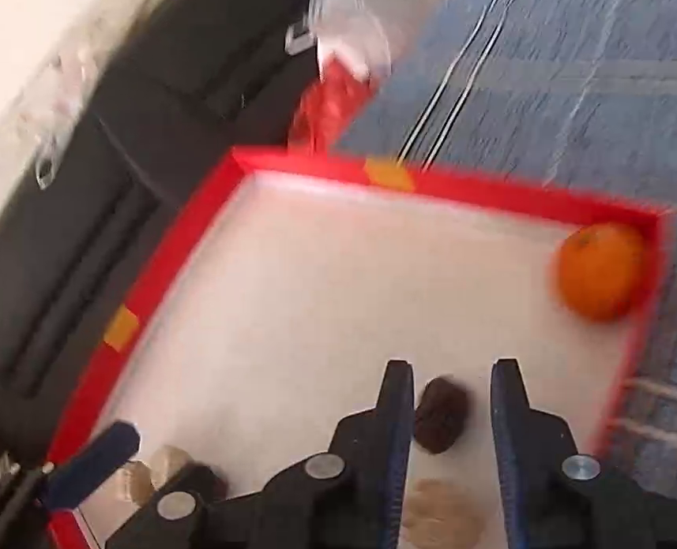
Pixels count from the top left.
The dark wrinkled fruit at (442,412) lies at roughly 15.1 cm from the camera.
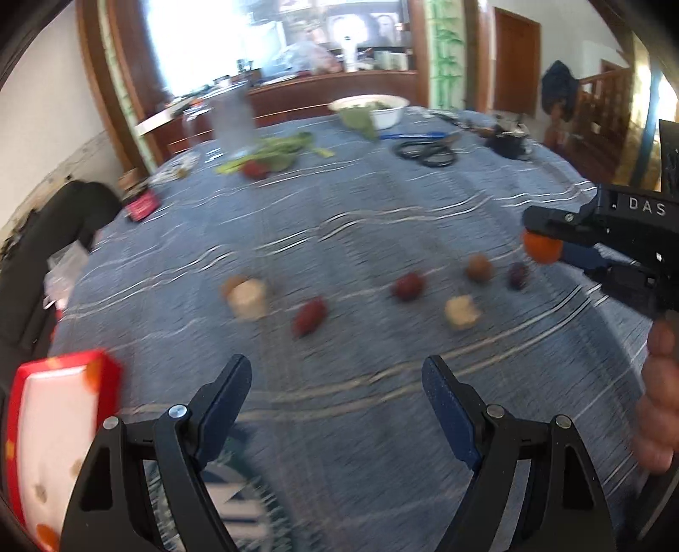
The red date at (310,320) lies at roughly 18.1 cm from the camera.
